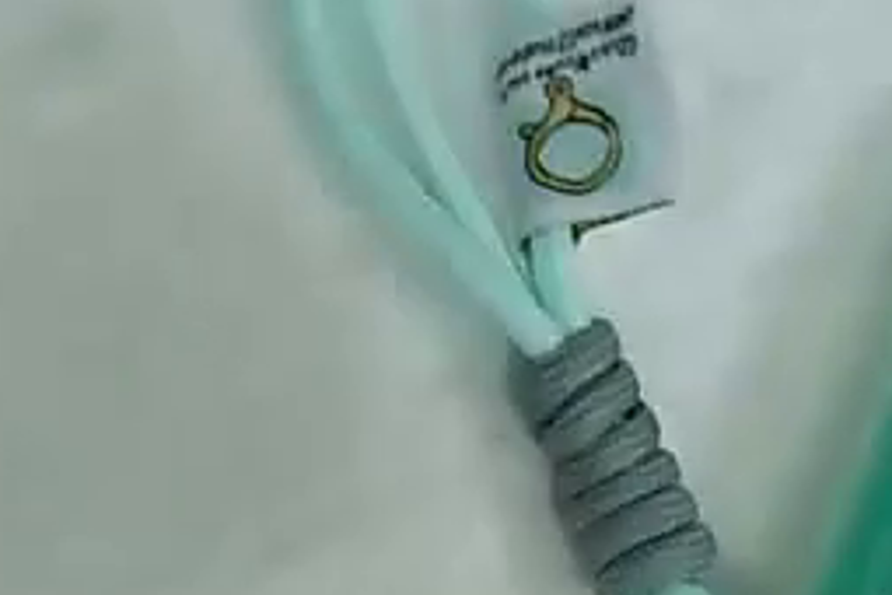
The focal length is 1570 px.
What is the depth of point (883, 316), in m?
0.24
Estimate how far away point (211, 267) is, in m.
0.20
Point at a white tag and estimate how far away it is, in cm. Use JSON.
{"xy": [582, 89], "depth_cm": 19.5}
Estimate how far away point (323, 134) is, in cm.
20.4
